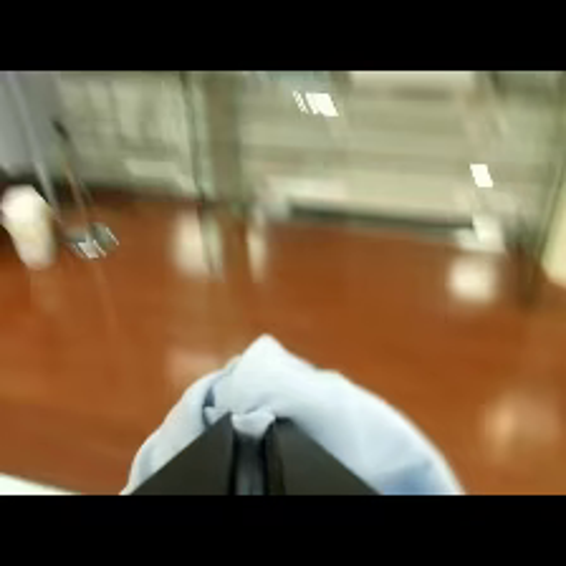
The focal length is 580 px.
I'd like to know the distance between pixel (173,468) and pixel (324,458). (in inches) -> Roughly 1.6in.
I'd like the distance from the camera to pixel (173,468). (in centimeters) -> 14.3cm from the camera.
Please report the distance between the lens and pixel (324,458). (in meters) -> Roughly 0.152m.
